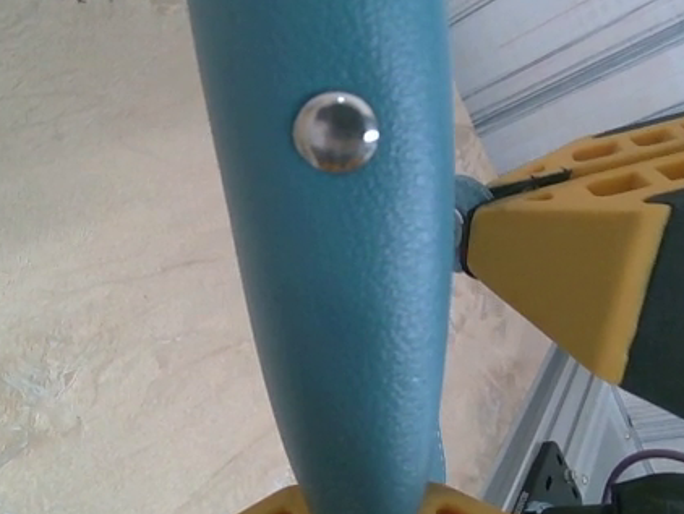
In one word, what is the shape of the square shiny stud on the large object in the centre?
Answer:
Round
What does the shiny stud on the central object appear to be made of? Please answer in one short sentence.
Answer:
The stud appears to be made of metal.
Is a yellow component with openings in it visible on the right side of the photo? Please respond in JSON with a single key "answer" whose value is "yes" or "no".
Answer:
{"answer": "yes"}
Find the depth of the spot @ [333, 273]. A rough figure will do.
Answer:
5 cm or so.
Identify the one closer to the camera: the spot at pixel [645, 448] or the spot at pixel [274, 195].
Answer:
Looks like the spot at pixel [274, 195].
